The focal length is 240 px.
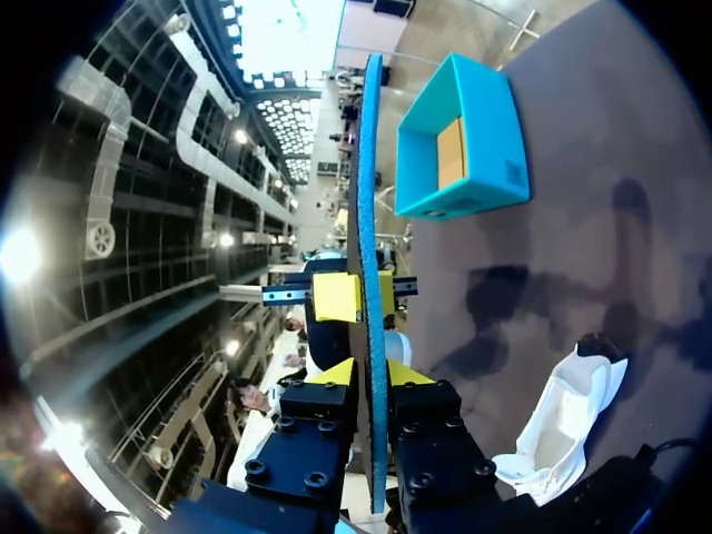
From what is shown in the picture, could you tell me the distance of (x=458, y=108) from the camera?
471mm

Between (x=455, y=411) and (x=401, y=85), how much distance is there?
478.8 centimetres

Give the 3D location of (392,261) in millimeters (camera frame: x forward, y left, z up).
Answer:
(3628, -315, 178)

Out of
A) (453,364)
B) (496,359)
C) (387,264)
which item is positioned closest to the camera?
(496,359)

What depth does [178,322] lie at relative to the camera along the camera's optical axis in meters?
3.701

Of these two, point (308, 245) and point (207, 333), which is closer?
point (207, 333)

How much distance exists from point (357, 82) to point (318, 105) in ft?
4.737

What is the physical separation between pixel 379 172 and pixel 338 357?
15.823 feet

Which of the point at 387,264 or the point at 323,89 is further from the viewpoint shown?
the point at 323,89

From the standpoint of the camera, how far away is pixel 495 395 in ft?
1.259

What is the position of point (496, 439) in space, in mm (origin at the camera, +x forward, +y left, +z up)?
(341, -257, -343)

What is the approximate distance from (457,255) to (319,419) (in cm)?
57.1

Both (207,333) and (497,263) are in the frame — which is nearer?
(497,263)

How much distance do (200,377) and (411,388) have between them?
639.6 centimetres

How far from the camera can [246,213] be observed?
6.602 meters

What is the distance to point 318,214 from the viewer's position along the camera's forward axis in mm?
6762

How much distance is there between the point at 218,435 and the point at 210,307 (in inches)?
142.86

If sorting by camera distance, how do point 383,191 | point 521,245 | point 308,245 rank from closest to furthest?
point 521,245
point 383,191
point 308,245

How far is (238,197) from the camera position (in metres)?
6.040

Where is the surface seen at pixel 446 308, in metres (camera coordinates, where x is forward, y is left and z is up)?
(0.626, -0.209, -0.098)

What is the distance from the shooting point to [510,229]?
1.268 feet

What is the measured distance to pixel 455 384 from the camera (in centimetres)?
54.3

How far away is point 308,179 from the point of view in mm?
6743
